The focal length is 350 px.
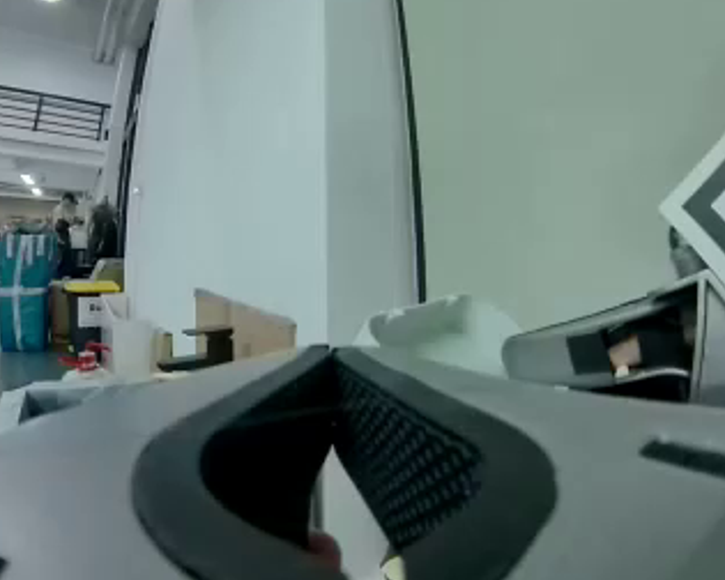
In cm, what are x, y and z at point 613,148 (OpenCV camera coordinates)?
(39.3, -19.1, 44.5)

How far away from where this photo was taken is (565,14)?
43.6 cm

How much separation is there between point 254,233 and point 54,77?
737.8cm

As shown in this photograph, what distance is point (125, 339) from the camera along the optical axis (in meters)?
1.452

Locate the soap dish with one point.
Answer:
(443, 330)

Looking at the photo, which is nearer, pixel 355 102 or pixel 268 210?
pixel 355 102

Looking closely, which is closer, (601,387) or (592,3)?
(601,387)

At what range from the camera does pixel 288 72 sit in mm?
673

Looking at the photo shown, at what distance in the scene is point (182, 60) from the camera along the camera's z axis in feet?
4.460

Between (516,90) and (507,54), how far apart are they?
0.266 ft

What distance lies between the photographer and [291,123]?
26.03 inches

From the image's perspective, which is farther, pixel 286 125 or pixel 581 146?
pixel 286 125

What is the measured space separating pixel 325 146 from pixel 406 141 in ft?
0.751

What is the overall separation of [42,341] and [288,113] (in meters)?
2.830

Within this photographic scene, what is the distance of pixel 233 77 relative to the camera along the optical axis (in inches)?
35.38

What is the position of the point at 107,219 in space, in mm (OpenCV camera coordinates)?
(-3650, -804, 4180)

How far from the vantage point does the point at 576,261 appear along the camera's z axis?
1.701 ft

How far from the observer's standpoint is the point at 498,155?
0.582 metres
